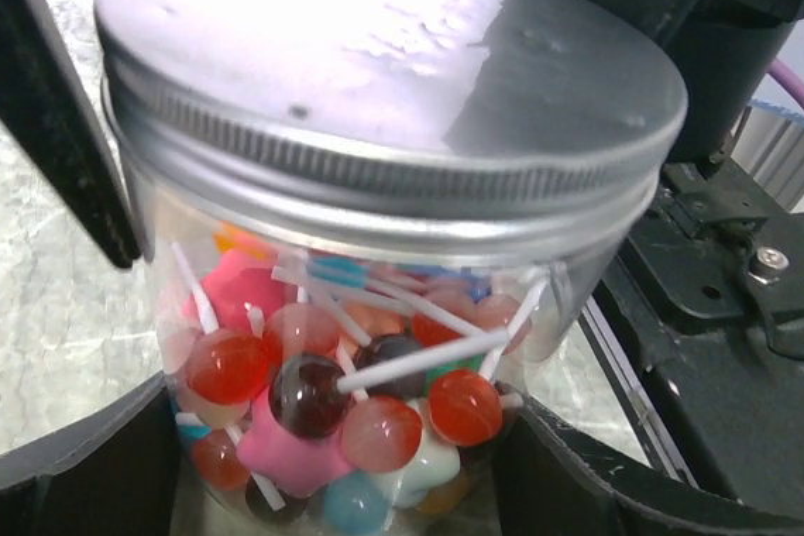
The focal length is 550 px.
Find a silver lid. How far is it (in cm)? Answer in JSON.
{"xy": [456, 123], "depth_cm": 6.0}
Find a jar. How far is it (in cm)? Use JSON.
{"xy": [390, 181], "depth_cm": 5.7}
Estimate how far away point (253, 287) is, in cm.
7.7
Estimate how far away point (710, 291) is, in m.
0.183
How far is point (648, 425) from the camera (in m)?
0.162
